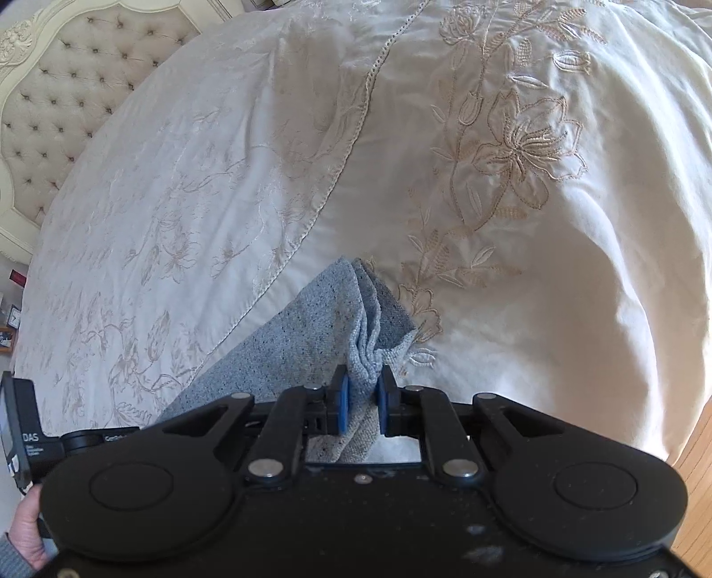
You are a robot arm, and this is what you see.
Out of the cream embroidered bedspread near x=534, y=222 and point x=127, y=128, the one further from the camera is point x=127, y=128.
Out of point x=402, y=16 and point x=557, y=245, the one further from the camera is point x=402, y=16.
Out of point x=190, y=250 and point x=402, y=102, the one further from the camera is point x=190, y=250.
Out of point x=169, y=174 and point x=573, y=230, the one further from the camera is point x=169, y=174.
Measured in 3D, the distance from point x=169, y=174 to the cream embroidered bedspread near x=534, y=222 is 64 cm.
